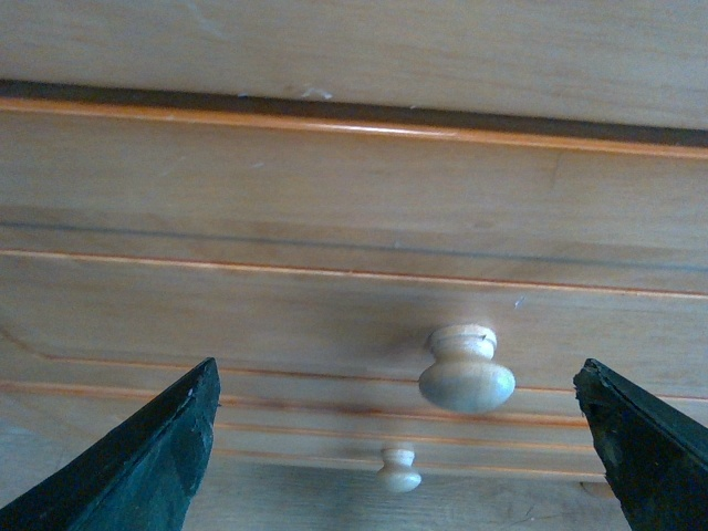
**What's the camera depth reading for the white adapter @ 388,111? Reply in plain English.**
I don't see any white adapter in this image.

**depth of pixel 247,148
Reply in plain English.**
I'd estimate 0.07 metres.

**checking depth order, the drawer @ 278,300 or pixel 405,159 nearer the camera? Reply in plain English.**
The nearer one is pixel 405,159.

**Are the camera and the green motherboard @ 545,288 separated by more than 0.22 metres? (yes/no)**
I don't see the green motherboard anywhere in the frame.

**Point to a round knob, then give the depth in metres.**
467,368, 0.11 metres

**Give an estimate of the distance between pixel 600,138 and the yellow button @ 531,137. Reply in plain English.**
I don't see the yellow button anywhere in the frame.

